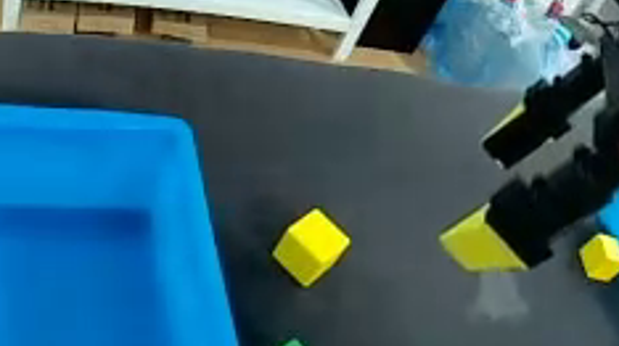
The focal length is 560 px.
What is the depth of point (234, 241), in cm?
34.3
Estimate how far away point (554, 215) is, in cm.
18.0
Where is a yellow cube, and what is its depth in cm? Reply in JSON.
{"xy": [316, 241], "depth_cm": 33.0}
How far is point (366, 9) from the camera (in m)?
1.801
